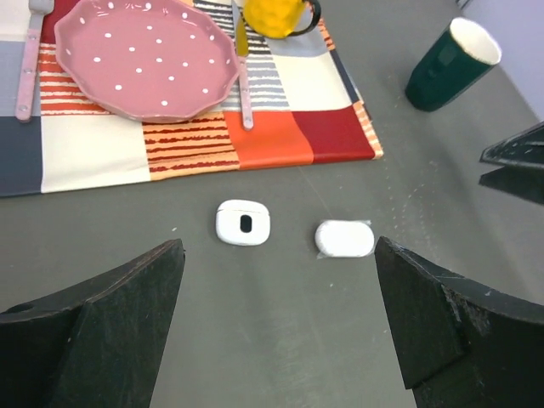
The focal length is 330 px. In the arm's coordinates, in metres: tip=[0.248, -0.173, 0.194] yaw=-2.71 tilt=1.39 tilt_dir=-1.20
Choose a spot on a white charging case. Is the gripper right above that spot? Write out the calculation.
White charging case: pixel (242, 220)
Going straight down, the gripper lands at: (215, 318)
Offset right in the image ≈ 0.013 m
Offset up in the image ≈ 0.089 m
Image right, in the arm's axes = (cos(yaw), sin(yaw)) = (cos(-2.71), sin(-2.71)) = (-0.908, -0.418)
Image up, in the arm's axes = (-sin(yaw), cos(yaw)) = (0.418, -0.908)
Move = offset right · image right + offset up · image up = 0.013 · (-0.908, -0.418) + 0.089 · (0.418, -0.908) = (0.025, -0.086) m
Goal = tip + move = (0.248, -0.173) + (0.025, -0.086) = (0.273, -0.259) m
Distance to move = √(0.025² + (-0.086)²) = 0.090 m
Lined up (within 0.02 m)? 0.090 ≥ 0.02, so no
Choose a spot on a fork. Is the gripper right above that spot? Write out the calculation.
Fork: pixel (25, 97)
Going straight down, the gripper lands at: (215, 318)
Offset right in the image ≈ -0.209 m
Offset up in the image ≈ 0.192 m
Image right, in the arm's axes = (cos(yaw), sin(yaw)) = (cos(-2.71), sin(-2.71)) = (-0.908, -0.418)
Image up, in the arm's axes = (-sin(yaw), cos(yaw)) = (0.418, -0.908)
Move = offset right · image right + offset up · image up = -0.209 · (-0.908, -0.418) + 0.192 · (0.418, -0.908) = (0.270, -0.087) m
Goal = tip + move = (0.248, -0.173) + (0.270, -0.087) = (0.518, -0.260) m
Distance to move = √(0.270² + (-0.087)²) = 0.284 m
Lined up (within 0.02 m)? 0.284 ≥ 0.02, so no
